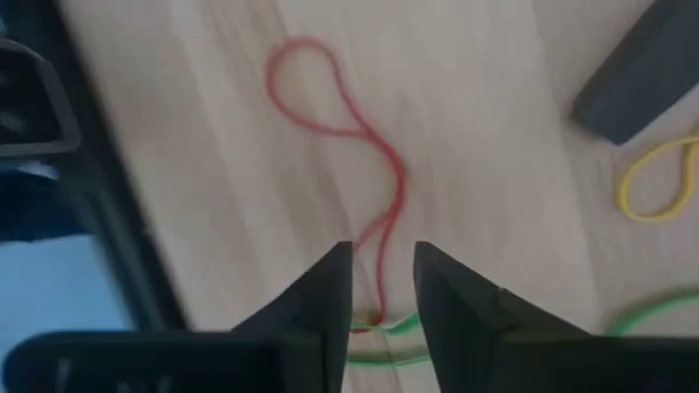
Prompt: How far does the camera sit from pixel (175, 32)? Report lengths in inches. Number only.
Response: 5.8

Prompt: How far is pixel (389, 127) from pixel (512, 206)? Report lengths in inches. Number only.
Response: 2.4

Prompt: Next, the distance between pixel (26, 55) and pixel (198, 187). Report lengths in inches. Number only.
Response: 3.2

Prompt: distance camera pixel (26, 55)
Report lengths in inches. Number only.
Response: 5.5

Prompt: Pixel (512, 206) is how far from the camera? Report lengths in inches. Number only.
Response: 5.7

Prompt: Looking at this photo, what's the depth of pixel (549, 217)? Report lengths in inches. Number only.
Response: 5.7

